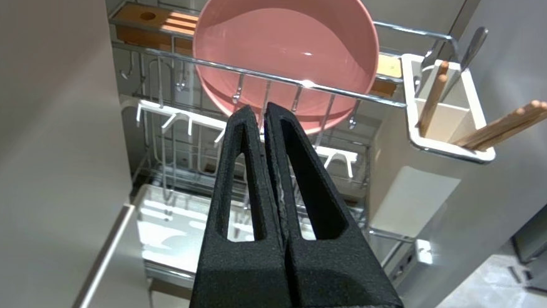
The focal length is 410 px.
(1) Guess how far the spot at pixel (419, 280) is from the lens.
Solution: 0.576 m
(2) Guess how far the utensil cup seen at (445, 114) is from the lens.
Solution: 0.449 m
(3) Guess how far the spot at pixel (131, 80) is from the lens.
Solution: 0.514 m
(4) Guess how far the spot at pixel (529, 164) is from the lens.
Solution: 0.420 m
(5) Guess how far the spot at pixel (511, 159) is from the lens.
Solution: 0.437 m
